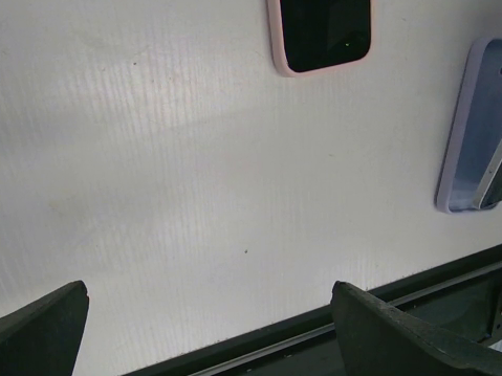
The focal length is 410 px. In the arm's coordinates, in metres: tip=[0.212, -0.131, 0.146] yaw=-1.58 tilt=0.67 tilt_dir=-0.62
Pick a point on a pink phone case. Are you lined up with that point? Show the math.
Pink phone case: at (277, 45)
Spot straight below the gripper: (125, 205)
Gap right in the picture ≈ 0.100 m
Gap up in the picture ≈ 0.096 m
Picture right, in the arm's axes = (cos(yaw), sin(yaw)) = (cos(-1.58), sin(-1.58)) = (-0.009, -1.000)
Picture up, in the arm's axes = (-sin(yaw), cos(yaw)) = (1.000, -0.009)
Move = gap right · picture right + gap up · picture up = 0.100 · (-0.009, -1.000) + 0.096 · (1.000, -0.009) = (0.095, -0.101) m
Goal = tip + move = (0.212, -0.131) + (0.095, -0.101) = (0.307, -0.232) m
Length of the move = √(0.095² + (-0.101)²) = 0.139 m
Lined up (within 0.02 m)? 0.139 ≥ 0.02, so no
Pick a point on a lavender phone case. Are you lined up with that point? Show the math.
Lavender phone case: at (500, 64)
Spot straight below the gripper: (125, 205)
Gap right in the picture ≈ 0.321 m
Gap up in the picture ≈ 0.092 m
Picture right, in the arm's axes = (cos(yaw), sin(yaw)) = (cos(-1.58), sin(-1.58)) = (-0.009, -1.000)
Picture up, in the arm's axes = (-sin(yaw), cos(yaw)) = (1.000, -0.009)
Move = gap right · picture right + gap up · picture up = 0.321 · (-0.009, -1.000) + 0.092 · (1.000, -0.009) = (0.089, -0.322) m
Goal = tip + move = (0.212, -0.131) + (0.089, -0.322) = (0.301, -0.453) m
Length of the move = √(0.089² + (-0.322)²) = 0.334 m
Lined up (within 0.02 m)? 0.334 ≥ 0.02, so no
